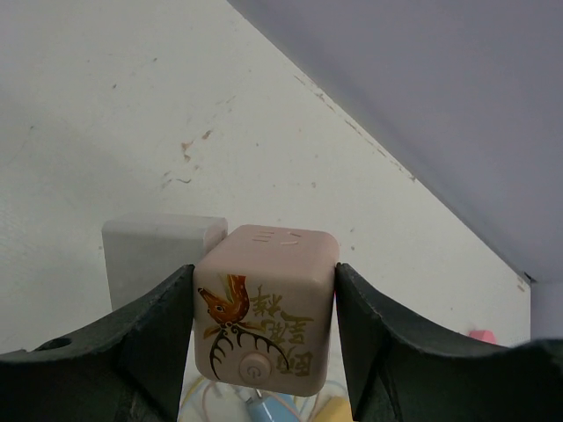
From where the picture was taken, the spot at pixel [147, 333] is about 9cm away.
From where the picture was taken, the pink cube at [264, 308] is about 13cm away.
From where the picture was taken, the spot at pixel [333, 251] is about 16cm away.
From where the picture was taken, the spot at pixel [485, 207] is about 69cm away.
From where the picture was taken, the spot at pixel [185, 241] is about 16cm away.
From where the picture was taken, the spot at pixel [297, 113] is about 50cm away.
